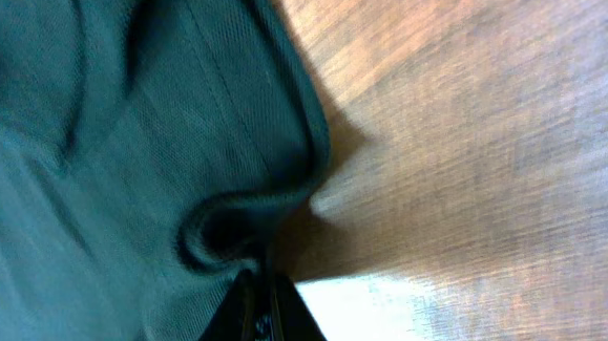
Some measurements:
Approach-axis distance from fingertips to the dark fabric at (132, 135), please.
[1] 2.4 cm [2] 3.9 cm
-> [1]
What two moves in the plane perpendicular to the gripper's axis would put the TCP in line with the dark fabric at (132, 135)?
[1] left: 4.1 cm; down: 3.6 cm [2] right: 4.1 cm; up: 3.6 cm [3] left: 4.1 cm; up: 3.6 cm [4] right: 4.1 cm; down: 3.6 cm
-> [3]
